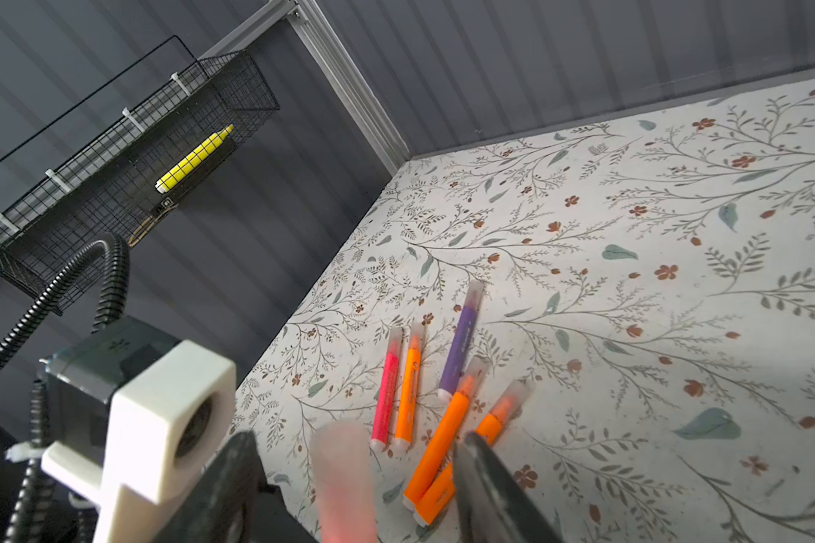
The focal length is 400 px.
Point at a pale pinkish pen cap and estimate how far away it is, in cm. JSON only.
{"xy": [360, 527], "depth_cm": 10.2}
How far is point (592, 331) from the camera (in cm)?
33.9
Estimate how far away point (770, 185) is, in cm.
33.0
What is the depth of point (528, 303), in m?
0.40
